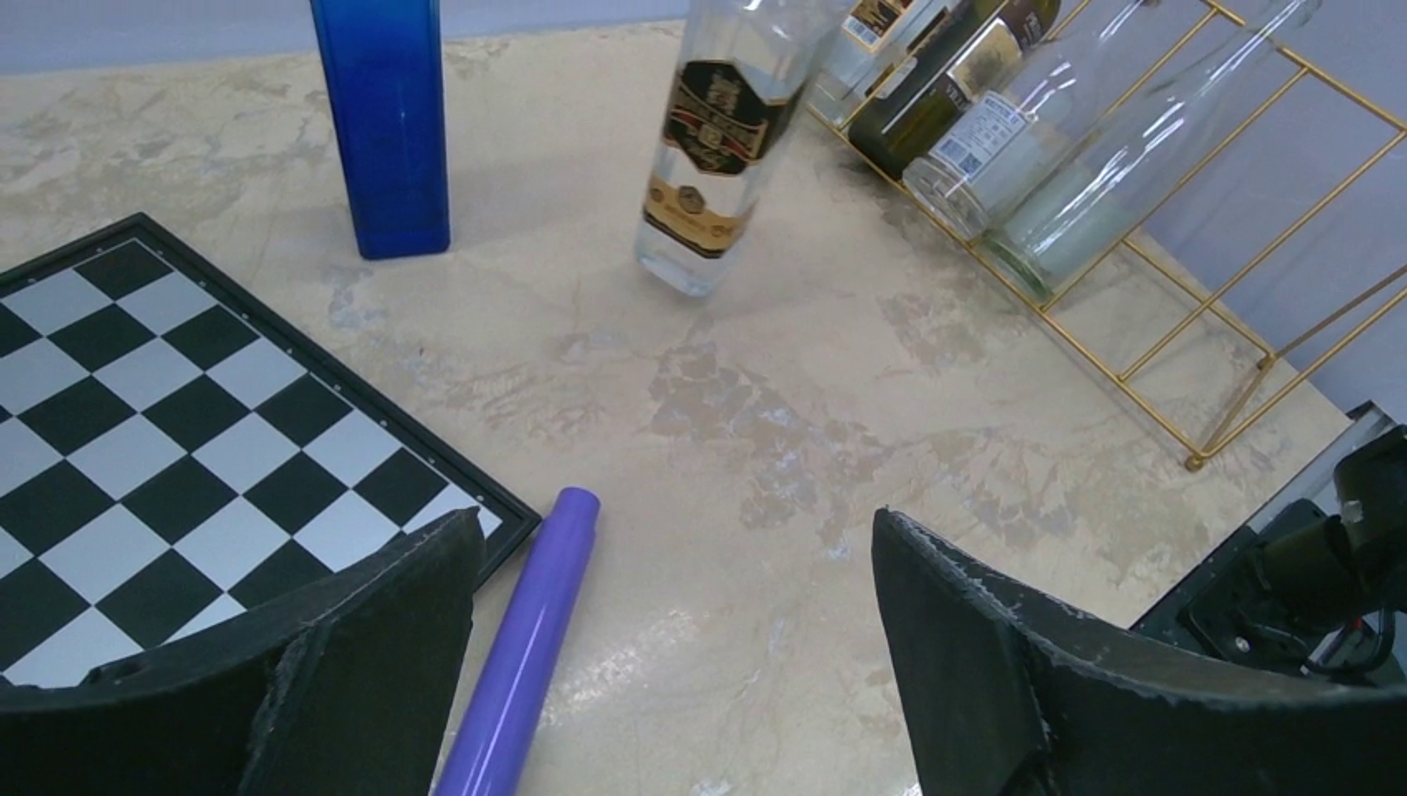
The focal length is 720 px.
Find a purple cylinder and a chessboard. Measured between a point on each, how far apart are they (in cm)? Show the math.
Purple cylinder: pixel (528, 647), depth ≈ 33.8 cm
Chessboard: pixel (183, 448), depth ≈ 35.8 cm
Gap in the image plane ≈ 20.4 cm
Depth gap = 35.8 − 33.8 = 2.0 cm
Total distance = √(gap in the image plane² + depth gap²) = √(20.4² + 2.0²) = 20.5 cm
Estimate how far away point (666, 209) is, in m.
0.455
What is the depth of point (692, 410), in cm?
47.8
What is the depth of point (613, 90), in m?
0.656
